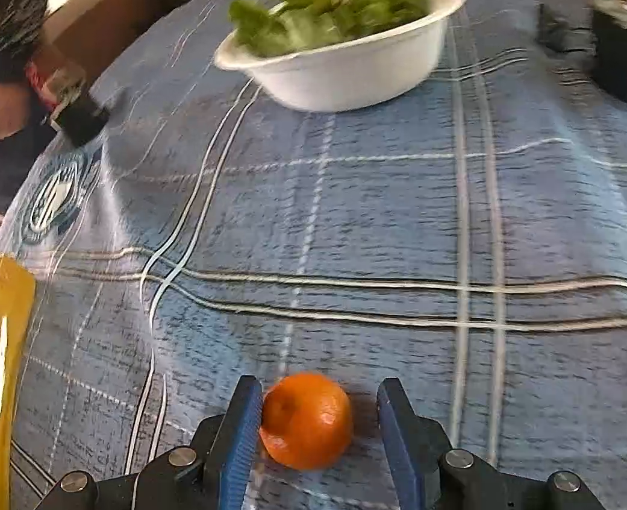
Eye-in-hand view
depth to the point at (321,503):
11.2 cm.
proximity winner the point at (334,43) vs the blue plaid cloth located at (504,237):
The blue plaid cloth located at (504,237).
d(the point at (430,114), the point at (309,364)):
14.5 cm.
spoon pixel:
Spoon not found.
